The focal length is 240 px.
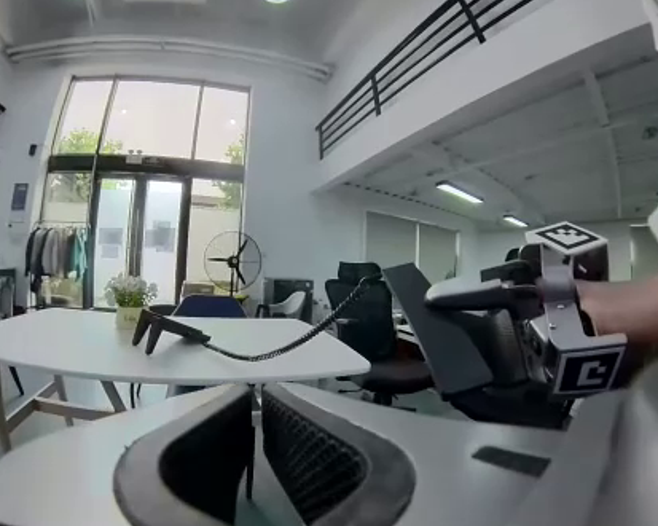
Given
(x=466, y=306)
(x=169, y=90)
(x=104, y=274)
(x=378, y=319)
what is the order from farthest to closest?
(x=169, y=90)
(x=104, y=274)
(x=378, y=319)
(x=466, y=306)

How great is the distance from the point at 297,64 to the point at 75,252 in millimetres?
4924

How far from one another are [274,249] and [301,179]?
1.34 meters

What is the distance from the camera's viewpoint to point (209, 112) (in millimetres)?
3522

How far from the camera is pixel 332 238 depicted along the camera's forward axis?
4.37m

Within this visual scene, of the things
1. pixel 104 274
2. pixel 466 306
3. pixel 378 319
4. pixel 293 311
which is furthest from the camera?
pixel 104 274

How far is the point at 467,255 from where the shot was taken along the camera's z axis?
6.35 m

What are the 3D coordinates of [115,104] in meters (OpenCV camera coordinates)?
(-3.446, -2.870, 2.618)

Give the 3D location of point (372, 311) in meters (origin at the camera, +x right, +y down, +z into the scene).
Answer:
(0.303, 0.333, 1.699)

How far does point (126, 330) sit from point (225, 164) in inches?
147.59

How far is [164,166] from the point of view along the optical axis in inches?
121.26

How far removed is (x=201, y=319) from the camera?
0.90m

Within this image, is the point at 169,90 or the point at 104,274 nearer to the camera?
the point at 104,274

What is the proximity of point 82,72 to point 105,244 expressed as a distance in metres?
3.35

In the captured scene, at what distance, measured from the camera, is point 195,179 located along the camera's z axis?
11.147 feet

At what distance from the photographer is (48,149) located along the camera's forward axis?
1913mm

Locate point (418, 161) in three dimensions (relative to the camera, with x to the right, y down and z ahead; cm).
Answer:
(129.5, -139.4, 333.0)

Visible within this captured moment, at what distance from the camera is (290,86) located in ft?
13.27

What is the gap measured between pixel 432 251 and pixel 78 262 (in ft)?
22.17

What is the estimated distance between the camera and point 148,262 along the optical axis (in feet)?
9.89

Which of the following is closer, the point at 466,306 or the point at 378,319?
the point at 466,306

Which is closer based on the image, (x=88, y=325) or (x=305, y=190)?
(x=88, y=325)

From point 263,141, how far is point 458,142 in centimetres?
292.7
